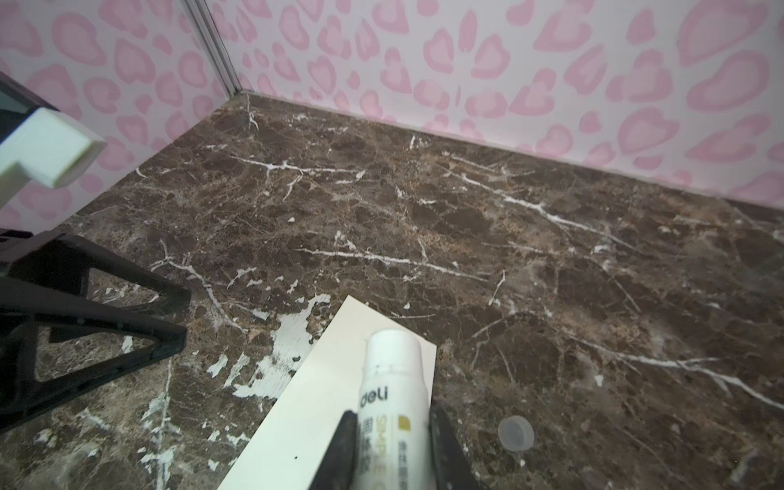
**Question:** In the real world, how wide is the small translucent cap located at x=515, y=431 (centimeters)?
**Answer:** 3 centimeters

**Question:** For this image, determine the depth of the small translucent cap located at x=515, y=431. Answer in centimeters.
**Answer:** 27 centimeters

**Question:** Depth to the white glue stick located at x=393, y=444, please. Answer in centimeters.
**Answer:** 8 centimeters

